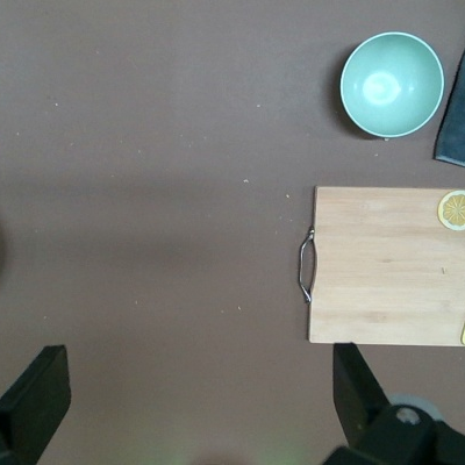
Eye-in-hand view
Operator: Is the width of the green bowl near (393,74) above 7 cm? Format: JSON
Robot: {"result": true}
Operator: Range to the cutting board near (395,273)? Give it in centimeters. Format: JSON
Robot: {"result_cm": 65.3}
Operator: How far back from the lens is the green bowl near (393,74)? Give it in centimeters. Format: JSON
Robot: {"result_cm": 61.3}
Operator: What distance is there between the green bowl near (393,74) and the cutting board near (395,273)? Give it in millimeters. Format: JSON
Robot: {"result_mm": 283}
